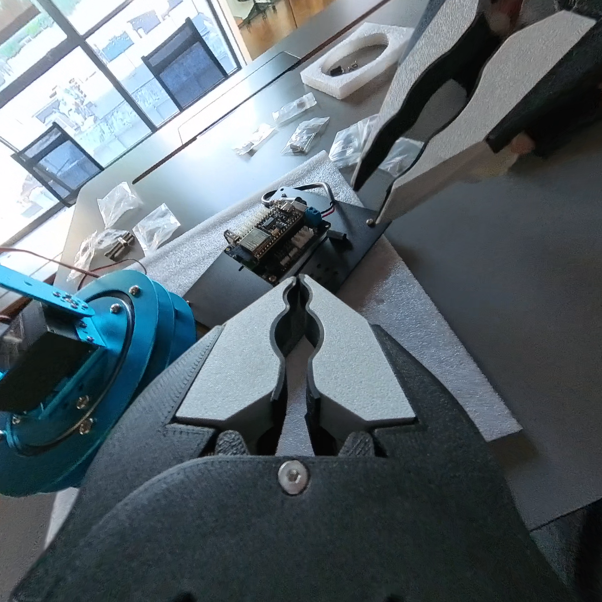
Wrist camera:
Work out how far the spot at (288, 23) is from the camera's viewpoint. Answer in cm. Digits only.

219.4

How far off is the spot at (526, 231) from whoever took this picture, in cm? Digits only.

16.0

I'd like to know the distance between the spot at (465, 399) and the spot at (99, 167). Answer in cm. Digits only.

270.8

How much greater is the camera distance to the spot at (553, 113) than to the spot at (375, 354), in cm? Digits only.

3.3

what is distance of the spot at (465, 399) to the camera
Answer in cm. Digits only.

12.9

Please give distance of the spot at (88, 33) from the spot at (526, 231). Answer in cm. Digits only.

369.4

What's the camera's distance to the spot at (99, 167), in cm? Digits only.

197.2

Can you tell how far the spot at (88, 33) is from the camera, in cm? Digits only.

222.2

